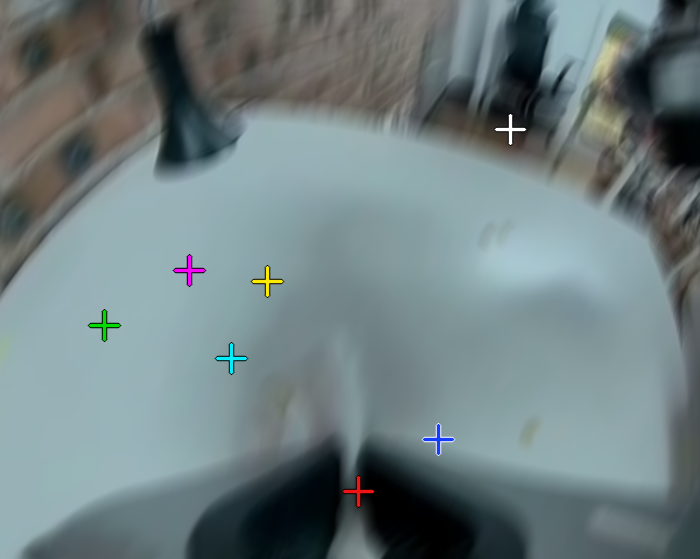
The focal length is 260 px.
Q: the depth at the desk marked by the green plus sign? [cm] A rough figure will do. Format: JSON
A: {"estimate_cm": 14}
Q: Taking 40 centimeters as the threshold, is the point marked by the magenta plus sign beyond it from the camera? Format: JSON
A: {"estimate": false}
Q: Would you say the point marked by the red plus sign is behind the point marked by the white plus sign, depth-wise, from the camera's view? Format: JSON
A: {"estimate": false}
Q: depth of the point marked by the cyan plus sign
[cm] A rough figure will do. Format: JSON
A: {"estimate_cm": 13}
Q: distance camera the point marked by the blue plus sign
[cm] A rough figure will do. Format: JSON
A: {"estimate_cm": 10}
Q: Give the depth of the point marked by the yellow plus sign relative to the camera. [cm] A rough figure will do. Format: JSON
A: {"estimate_cm": 16}
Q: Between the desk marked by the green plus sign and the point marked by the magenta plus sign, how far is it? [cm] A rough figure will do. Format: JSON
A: {"estimate_cm": 7}
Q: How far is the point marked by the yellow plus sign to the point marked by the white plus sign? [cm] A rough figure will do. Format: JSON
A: {"estimate_cm": 285}
